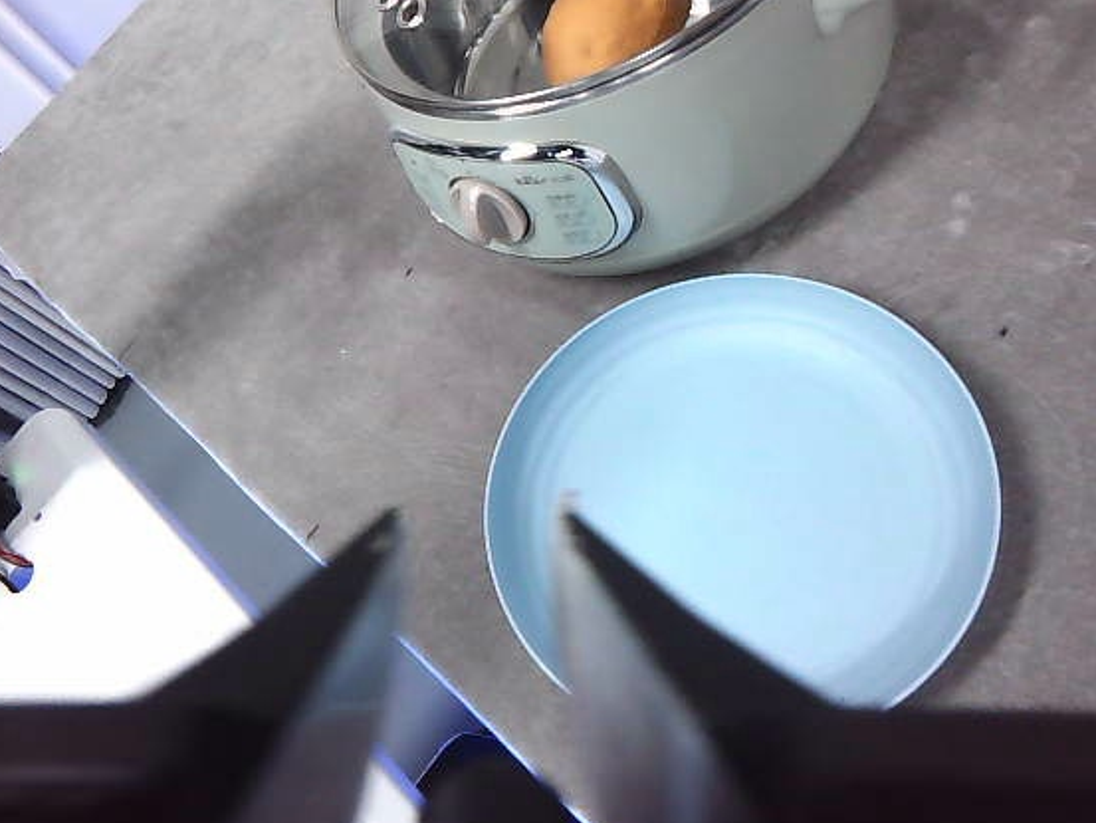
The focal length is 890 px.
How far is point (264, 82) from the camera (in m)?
0.681
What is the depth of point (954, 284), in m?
0.383
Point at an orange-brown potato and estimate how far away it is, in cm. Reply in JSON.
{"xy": [617, 4], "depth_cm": 40.2}
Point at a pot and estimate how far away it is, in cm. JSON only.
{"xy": [662, 123], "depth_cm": 34.8}
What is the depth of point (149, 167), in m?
0.691
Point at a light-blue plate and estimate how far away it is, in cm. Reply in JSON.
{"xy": [740, 480], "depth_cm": 37.6}
